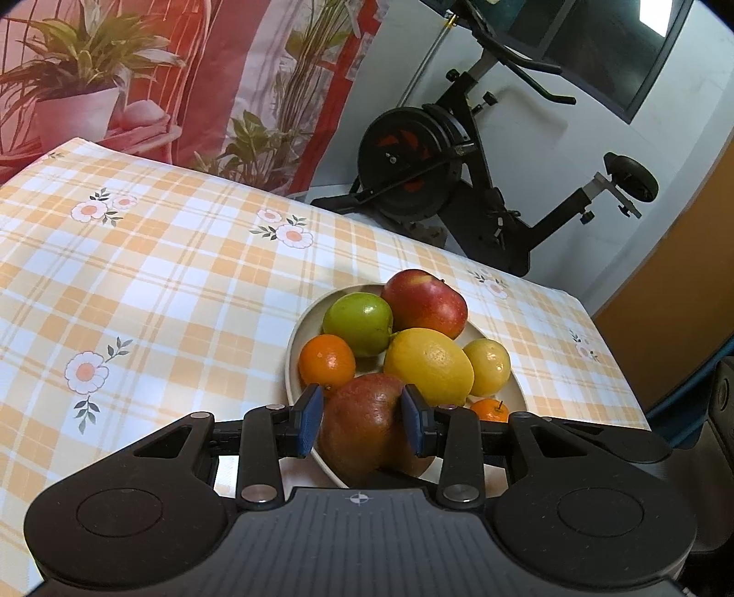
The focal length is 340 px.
Input: How distant is the checked tablecloth near (159, 285) from the point at (545, 202) in centimeters? A rough figure will do.
Output: I'd say 139 cm.
Input: Give me the depth of the point at (177, 433). Answer in centimeters. A rough figure will do.
Output: Roughly 8 cm.
Input: How far does the camera sit from the checked tablecloth near (159, 285) in centimeters? A rough figure will do.
Output: The depth is 23 cm.
Input: Find the depth of the orange mandarin near (328, 364). Answer in centimeters. A rough figure will do.
Output: It's roughly 20 cm from the lens.
Input: Say how far the orange mandarin near (328, 364) is from the point at (361, 94). Answer in centimeters. A rough figure will do.
Output: Estimated: 141 cm.
Input: Could you estimate how far the point at (247, 234) is from the camera in centimeters? A rough figure will do.
Output: Somewhere near 31 cm.
Input: Range to the point at (545, 160) in centimeters? A rough figure will do.
Output: The point at (545, 160) sits about 114 cm away.
Input: The point at (361, 94) further away than the point at (300, 168)?
Output: yes
